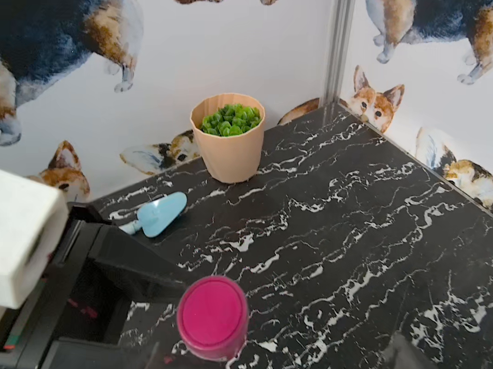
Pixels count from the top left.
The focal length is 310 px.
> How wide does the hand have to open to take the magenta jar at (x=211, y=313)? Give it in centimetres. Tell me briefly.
The magenta jar at (x=211, y=313) has a width of 3cm.
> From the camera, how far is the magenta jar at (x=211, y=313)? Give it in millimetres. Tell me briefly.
The z-distance from the camera to the magenta jar at (x=211, y=313) is 149mm.
